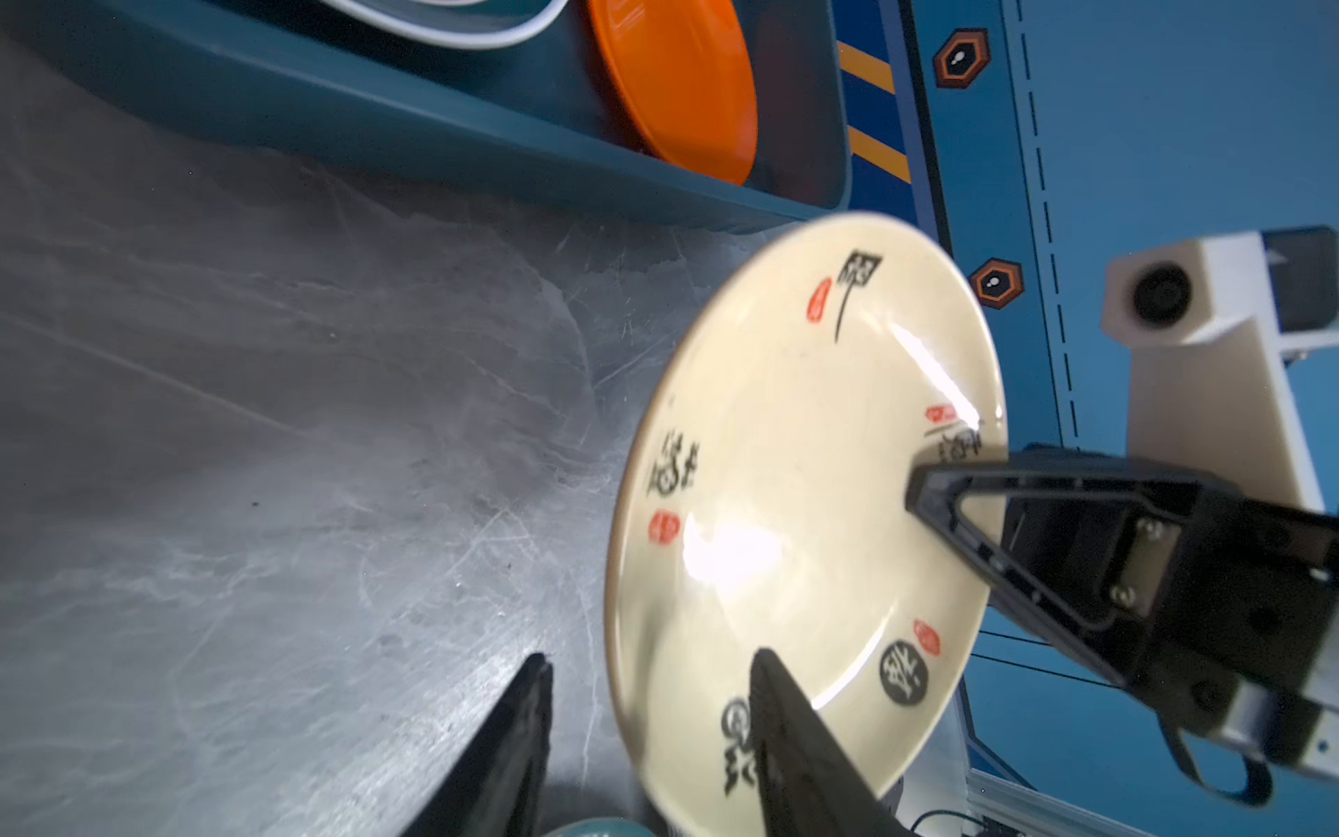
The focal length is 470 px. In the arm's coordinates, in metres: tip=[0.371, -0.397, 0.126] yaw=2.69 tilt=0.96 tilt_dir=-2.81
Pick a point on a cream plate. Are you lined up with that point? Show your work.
Cream plate: at (830, 379)
Where the gripper would land if lowered straight down: (641, 678)
Offset right in the picture ≈ 0.057 m
Offset up in the picture ≈ 0.064 m
Picture right, in the arm's axes = (cos(yaw), sin(yaw)) = (cos(2.69), sin(2.69)) = (-0.900, 0.436)
Picture up, in the arm's axes = (-sin(yaw), cos(yaw)) = (-0.436, -0.900)
Move = offset right * picture right + offset up * picture up = 0.057 * (-0.900, 0.436) + 0.064 * (-0.436, -0.900) = (-0.079, -0.033) m
New position = tip + move = (0.371, -0.397) + (-0.079, -0.033) = (0.292, -0.430) m
Length of the move = sqrt((-0.079)^2 + (-0.033)^2) = 0.086 m
Lined up (within 0.02 m)? 0.086 >= 0.02, so no
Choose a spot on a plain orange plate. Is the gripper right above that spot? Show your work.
Plain orange plate: at (671, 44)
Where the gripper would land if lowered straight down: (641, 678)
Offset right in the picture ≈ 0.112 m
Offset up in the picture ≈ 0.278 m
Picture right, in the arm's axes = (cos(yaw), sin(yaw)) = (cos(2.69), sin(2.69)) = (-0.900, 0.436)
Picture up, in the arm's axes = (-sin(yaw), cos(yaw)) = (-0.436, -0.900)
Move = offset right * picture right + offset up * picture up = 0.112 * (-0.900, 0.436) + 0.278 * (-0.436, -0.900) = (-0.222, -0.201) m
New position = tip + move = (0.371, -0.397) + (-0.222, -0.201) = (0.149, -0.598) m
Length of the move = sqrt((-0.222)^2 + (-0.201)^2) = 0.299 m
Lined up (within 0.02 m)? 0.299 >= 0.02, so no
